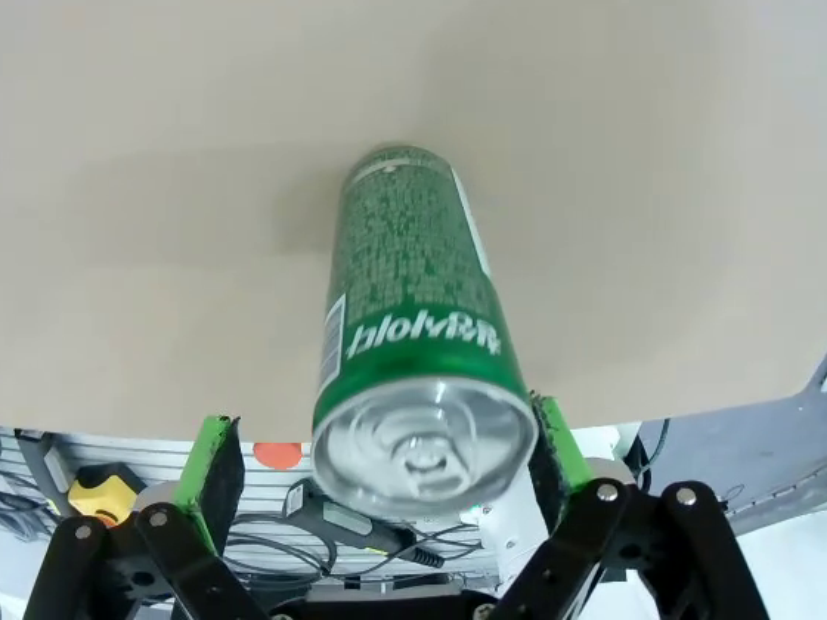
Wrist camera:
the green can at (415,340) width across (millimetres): 47
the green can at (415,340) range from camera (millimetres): 111
